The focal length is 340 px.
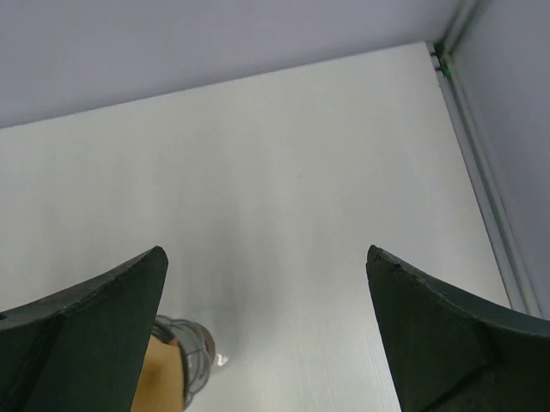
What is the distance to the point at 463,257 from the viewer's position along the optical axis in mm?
455

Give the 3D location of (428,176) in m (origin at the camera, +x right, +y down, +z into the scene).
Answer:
(0.223, -0.047, 0.488)

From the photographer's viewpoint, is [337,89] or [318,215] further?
[337,89]

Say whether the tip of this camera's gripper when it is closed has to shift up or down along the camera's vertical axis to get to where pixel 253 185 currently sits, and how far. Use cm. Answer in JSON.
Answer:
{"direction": "up", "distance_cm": 5.5}

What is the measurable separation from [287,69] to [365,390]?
494mm

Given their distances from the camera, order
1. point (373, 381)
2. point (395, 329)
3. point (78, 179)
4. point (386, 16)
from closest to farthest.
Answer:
point (395, 329) < point (373, 381) < point (386, 16) < point (78, 179)

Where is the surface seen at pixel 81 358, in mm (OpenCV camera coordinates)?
(-47, 36, 81)

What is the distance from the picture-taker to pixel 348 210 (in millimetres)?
488

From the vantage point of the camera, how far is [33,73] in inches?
19.60

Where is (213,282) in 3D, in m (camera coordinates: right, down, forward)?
(-0.088, 0.106, 0.483)

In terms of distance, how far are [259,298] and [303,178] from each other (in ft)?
0.614

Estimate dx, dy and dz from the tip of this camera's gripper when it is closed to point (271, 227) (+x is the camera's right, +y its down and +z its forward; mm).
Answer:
(-2, 8, 345)

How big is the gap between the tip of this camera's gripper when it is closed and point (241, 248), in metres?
0.347

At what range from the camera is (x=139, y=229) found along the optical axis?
0.516 metres

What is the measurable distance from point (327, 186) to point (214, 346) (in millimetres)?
270

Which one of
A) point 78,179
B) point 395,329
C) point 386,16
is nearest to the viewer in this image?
point 395,329

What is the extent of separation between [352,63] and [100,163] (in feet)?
1.465

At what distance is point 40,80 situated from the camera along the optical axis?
51.3 cm

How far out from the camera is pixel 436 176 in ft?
1.596

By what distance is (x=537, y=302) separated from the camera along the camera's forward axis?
44.1 cm

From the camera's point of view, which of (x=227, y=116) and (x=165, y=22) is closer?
(x=165, y=22)

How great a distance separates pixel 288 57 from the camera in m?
0.551

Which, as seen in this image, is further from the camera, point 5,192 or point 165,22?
point 5,192

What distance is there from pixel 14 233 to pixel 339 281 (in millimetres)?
519

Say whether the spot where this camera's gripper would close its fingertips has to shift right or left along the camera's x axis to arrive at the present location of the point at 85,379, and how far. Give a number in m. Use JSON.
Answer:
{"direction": "left", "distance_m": 0.044}

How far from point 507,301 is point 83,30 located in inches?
26.08

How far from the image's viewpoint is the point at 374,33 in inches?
20.71
